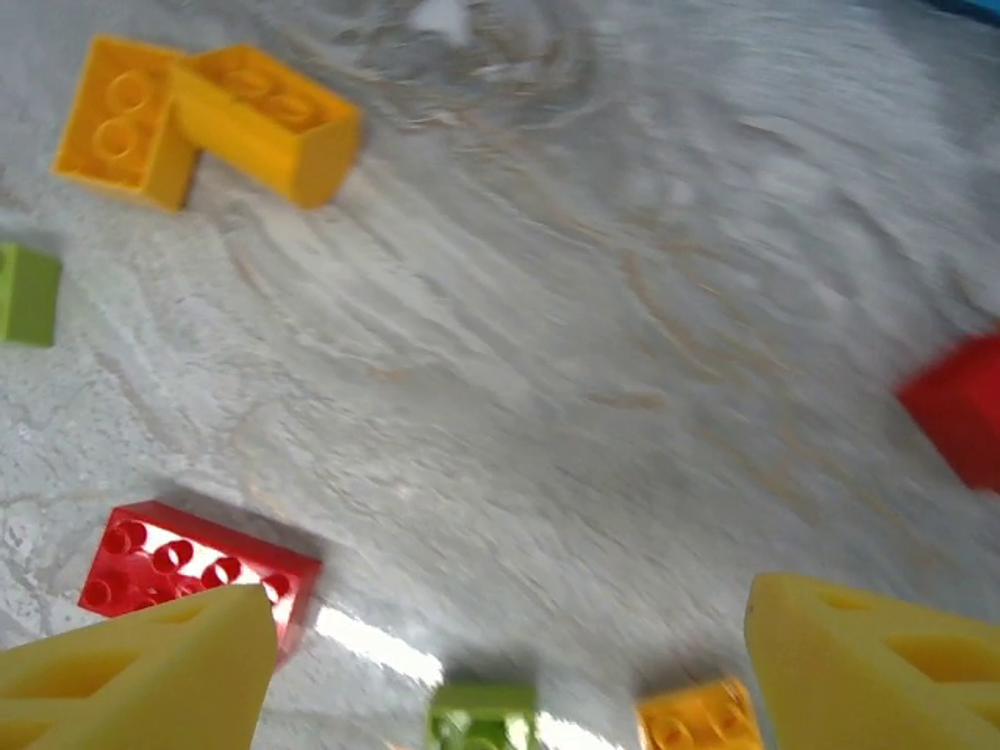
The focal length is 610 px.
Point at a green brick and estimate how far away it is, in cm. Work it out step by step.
Location: (28, 274)
Endpoints: (30, 250), (30, 344)
Apparent size = 344 - 250 = 94 px
Real size ~ 3.1 cm
Distance = focal length * real size / apparent size = 610 * 3.1 / 94 = 20.1 cm
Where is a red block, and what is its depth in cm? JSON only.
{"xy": [161, 553], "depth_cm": 18.1}
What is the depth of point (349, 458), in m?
0.20
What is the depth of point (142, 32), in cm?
21.8
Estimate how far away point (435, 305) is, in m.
0.20
